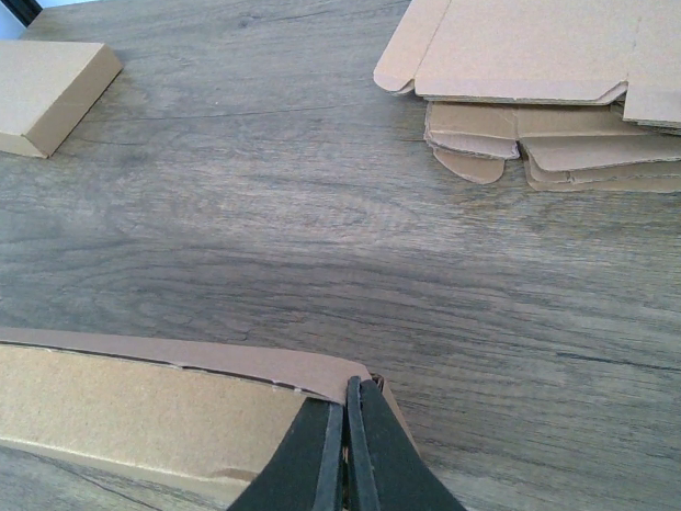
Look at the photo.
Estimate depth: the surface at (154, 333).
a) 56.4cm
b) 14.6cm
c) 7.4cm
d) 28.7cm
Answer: d
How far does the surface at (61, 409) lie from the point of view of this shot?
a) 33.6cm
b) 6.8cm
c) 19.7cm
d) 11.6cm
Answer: d
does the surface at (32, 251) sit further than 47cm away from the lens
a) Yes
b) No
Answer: b
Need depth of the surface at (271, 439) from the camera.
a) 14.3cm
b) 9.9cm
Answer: b
